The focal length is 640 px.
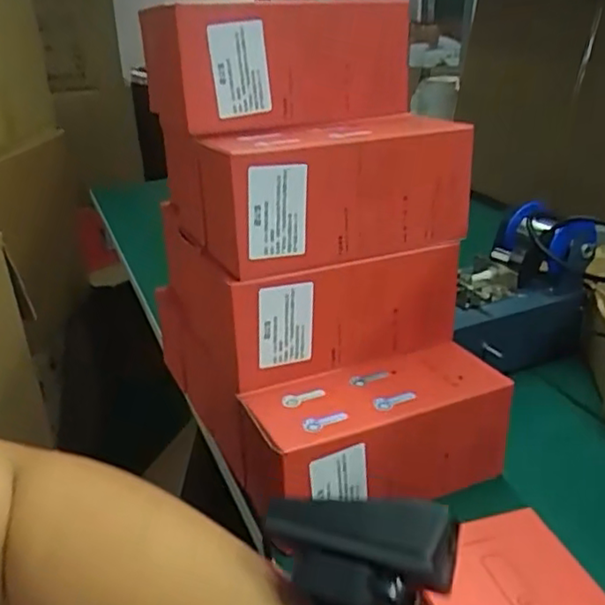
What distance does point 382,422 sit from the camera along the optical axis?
431 millimetres

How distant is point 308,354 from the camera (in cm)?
47.4

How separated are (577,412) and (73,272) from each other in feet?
4.192

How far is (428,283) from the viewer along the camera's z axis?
502mm

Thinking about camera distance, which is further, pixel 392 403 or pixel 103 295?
pixel 103 295

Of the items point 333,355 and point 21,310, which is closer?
point 333,355

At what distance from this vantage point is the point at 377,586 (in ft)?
0.736

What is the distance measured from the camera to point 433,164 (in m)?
0.451

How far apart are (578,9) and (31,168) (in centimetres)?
113.0

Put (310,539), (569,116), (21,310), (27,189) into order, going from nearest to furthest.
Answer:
(310,539)
(21,310)
(569,116)
(27,189)

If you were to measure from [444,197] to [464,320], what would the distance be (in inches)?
6.47

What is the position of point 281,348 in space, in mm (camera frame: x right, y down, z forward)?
(-15, 33, 464)

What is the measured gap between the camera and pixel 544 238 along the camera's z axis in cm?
64.7

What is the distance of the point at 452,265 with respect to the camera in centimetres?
50.5

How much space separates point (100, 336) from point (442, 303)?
4.037 feet

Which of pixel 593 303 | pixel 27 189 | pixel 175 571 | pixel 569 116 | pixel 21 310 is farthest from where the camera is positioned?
pixel 27 189

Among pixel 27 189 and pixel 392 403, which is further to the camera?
pixel 27 189

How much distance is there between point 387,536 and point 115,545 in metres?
0.129

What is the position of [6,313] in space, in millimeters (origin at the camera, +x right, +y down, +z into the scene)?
(-465, 17, 1013)

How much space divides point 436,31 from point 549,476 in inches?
73.31

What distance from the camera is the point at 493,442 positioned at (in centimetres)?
48.5

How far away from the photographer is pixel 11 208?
1.502m

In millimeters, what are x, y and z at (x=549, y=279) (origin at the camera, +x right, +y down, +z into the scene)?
(250, -24, 651)
